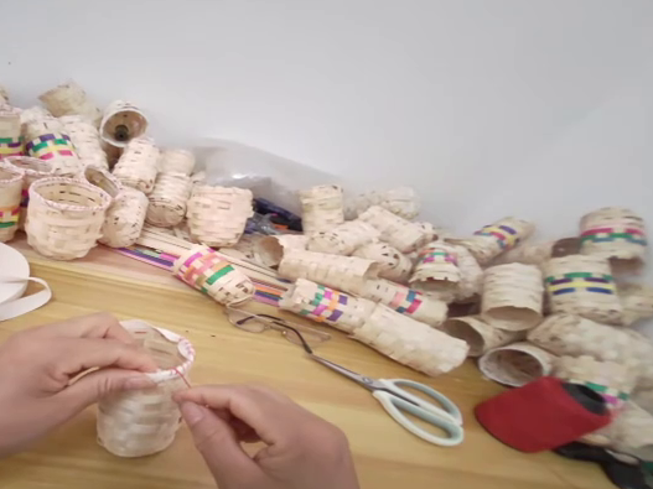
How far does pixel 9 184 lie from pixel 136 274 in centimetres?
20.2

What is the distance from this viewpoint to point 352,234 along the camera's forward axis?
0.618 meters

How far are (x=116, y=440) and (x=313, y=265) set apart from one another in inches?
14.51

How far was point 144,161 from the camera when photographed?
53.4cm

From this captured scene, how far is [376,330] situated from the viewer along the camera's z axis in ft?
1.666

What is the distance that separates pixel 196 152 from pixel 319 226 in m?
0.292

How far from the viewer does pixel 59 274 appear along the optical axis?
15.17 inches

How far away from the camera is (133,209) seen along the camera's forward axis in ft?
1.572

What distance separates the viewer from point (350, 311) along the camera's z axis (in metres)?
0.511

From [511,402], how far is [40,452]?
453mm

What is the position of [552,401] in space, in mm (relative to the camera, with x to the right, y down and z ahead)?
(199, 201, 468)

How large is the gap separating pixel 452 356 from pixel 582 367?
13.0 centimetres

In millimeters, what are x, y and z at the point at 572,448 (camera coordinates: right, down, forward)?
(238, 284, 514)

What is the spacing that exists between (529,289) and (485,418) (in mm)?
227

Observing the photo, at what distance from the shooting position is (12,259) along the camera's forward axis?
326 millimetres

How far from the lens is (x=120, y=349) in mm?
181

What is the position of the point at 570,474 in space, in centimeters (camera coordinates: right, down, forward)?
(22.4, 30.3, 48.1)

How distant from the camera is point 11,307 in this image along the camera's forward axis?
0.940 ft
